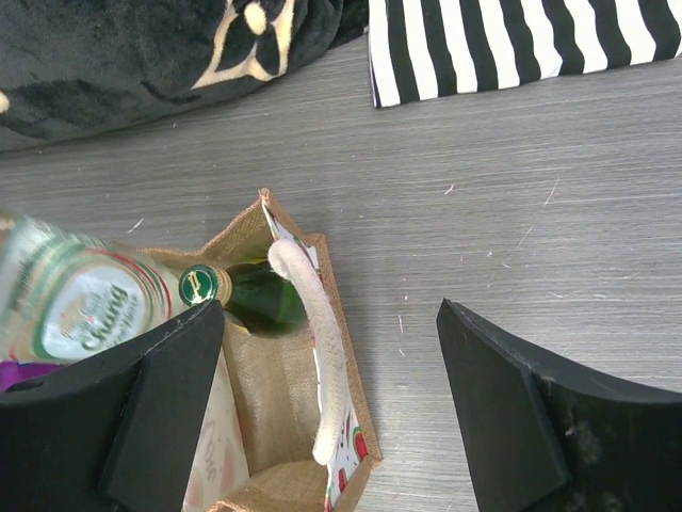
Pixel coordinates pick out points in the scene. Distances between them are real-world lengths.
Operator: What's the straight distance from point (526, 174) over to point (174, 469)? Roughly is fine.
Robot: 38 centimeters
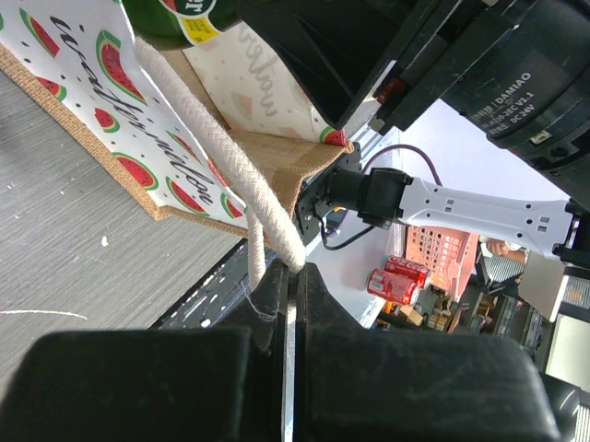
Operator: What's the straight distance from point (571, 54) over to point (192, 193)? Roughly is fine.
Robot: 23 centimeters
